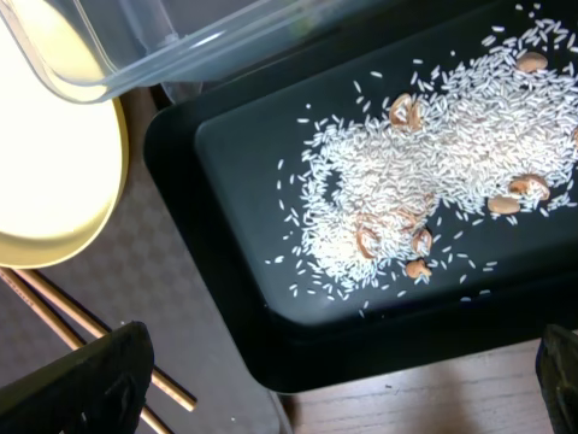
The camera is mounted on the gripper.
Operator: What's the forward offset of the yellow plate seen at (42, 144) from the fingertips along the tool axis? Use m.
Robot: Still 0.183 m.
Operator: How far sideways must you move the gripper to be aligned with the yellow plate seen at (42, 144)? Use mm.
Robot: Roughly 200 mm left.
